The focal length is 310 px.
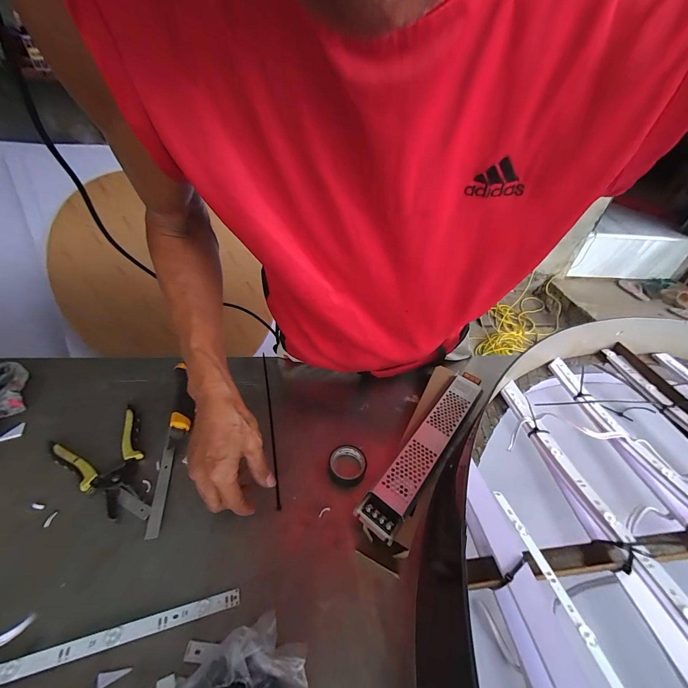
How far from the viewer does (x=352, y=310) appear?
32.2cm

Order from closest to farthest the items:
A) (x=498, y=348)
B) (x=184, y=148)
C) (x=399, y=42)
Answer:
(x=399, y=42)
(x=184, y=148)
(x=498, y=348)

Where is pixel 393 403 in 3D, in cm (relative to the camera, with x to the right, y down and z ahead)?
(8.7, 10.4, 53.8)

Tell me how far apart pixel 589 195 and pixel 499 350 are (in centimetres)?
185.0

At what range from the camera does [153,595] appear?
12.49 inches

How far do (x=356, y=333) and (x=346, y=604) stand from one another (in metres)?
0.287

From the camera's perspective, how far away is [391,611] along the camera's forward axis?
1.058 ft

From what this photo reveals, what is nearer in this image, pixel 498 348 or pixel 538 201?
pixel 538 201

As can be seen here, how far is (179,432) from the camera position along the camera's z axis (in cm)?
44.4

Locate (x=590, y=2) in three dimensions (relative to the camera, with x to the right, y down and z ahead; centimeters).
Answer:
(10.3, -14.2, 12.9)

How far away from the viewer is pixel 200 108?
186mm

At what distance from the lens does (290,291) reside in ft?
1.022

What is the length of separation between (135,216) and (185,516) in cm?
141.5

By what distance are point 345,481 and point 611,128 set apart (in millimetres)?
426

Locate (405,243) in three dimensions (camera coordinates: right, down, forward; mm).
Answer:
(46, -74, 229)

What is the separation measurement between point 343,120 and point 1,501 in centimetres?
55.2

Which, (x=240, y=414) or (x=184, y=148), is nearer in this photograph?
(x=184, y=148)

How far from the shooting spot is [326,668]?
0.288 meters

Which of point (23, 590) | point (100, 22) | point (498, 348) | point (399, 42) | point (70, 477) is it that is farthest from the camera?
point (498, 348)

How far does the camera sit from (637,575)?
0.277 m

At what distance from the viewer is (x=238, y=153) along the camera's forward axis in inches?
8.01

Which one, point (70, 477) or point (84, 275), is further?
point (84, 275)

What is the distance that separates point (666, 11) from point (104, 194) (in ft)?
5.303
